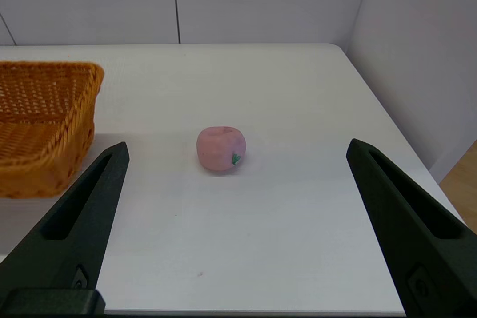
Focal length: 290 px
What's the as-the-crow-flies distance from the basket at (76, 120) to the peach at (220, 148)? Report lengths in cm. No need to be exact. 17 centimeters
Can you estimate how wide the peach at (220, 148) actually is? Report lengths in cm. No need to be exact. 6 centimeters
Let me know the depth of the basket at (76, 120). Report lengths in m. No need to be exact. 0.33 meters
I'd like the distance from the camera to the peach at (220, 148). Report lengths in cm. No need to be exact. 36 centimeters
